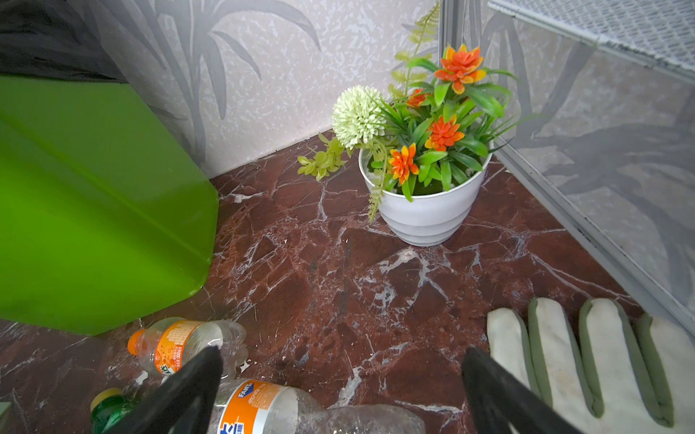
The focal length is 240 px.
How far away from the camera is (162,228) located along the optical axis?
12.65 inches

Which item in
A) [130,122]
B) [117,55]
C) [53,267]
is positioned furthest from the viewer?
[117,55]

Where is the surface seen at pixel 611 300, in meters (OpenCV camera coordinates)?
(0.242, 0.067, 0.216)

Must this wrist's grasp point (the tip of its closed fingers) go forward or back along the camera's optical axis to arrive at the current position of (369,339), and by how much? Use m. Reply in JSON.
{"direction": "forward", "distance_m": 0.178}

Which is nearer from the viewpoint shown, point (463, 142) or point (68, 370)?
point (463, 142)

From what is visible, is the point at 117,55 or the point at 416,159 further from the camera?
the point at 117,55

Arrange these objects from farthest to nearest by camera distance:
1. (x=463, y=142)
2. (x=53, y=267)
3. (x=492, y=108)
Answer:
(x=53, y=267) → (x=463, y=142) → (x=492, y=108)

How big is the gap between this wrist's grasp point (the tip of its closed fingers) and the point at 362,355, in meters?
0.194

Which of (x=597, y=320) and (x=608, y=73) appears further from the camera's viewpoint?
(x=608, y=73)

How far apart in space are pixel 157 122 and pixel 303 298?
0.362m

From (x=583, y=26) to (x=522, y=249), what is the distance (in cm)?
20.2

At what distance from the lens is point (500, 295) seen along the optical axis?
0.848 feet

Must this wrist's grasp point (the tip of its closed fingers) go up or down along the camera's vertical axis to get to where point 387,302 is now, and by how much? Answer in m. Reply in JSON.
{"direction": "down", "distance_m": 0.042}

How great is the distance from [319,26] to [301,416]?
0.533m

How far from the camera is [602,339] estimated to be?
0.200m

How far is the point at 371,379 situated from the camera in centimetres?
25.0

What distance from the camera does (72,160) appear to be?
0.235m

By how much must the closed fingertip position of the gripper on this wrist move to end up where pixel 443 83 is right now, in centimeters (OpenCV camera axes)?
(7.2, -13.7, 7.1)

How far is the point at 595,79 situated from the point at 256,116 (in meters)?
0.528

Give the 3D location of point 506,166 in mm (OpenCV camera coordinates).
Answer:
(238, -69, 346)

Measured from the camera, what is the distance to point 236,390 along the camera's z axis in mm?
230

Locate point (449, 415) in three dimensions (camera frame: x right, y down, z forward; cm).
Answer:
(9.9, 16.4, 21.7)

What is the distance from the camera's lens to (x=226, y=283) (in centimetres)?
37.6

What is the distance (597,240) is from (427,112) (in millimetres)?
278

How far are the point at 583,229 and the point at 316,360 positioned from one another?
1.228 feet

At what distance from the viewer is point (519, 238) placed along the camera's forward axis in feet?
0.934

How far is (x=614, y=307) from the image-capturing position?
208 mm
